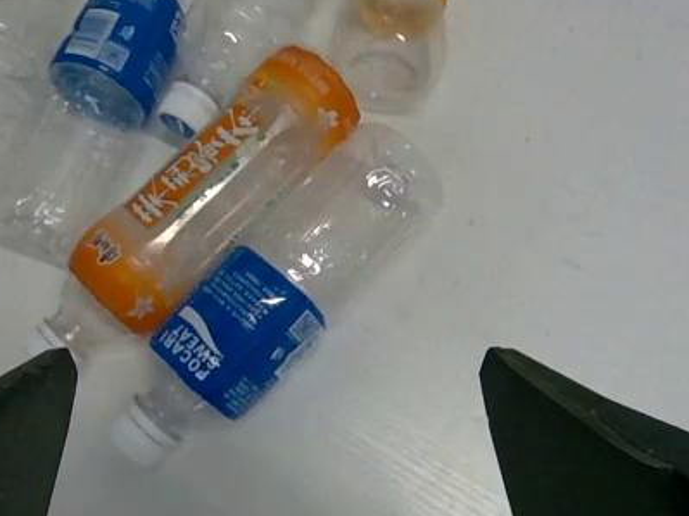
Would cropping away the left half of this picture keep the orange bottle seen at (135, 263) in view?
no
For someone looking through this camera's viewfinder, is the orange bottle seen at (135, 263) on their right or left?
left
